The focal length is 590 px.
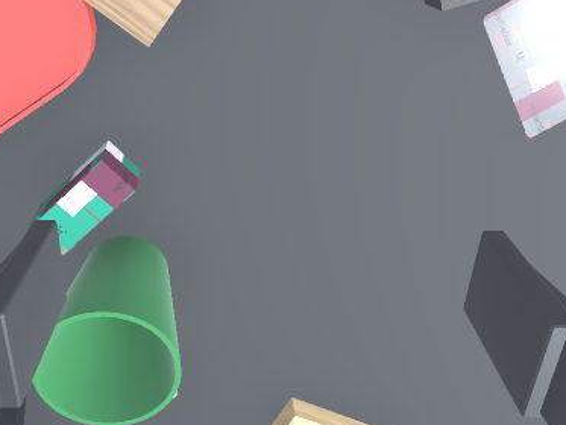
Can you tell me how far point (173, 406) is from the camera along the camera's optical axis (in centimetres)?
45.0

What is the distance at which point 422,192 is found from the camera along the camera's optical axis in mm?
391

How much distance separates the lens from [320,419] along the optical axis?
1.495ft

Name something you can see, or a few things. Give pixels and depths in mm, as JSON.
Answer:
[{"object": "box", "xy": [90, 195], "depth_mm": 328}, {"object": "cup", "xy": [114, 351], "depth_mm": 363}, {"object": "card", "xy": [548, 52], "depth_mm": 358}]

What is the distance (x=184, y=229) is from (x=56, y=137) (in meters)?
0.098

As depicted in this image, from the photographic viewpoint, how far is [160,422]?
457 millimetres

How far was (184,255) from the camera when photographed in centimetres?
39.1

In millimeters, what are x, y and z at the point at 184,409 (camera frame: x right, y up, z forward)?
(-76, -151, 453)

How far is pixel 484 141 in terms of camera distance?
38.0 centimetres

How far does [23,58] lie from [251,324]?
0.755 ft

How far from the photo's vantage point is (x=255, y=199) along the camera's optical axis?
1.242 ft

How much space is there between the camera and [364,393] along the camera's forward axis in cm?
46.8

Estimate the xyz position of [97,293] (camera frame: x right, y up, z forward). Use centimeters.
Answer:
(-9.7, -4.3, 30.5)
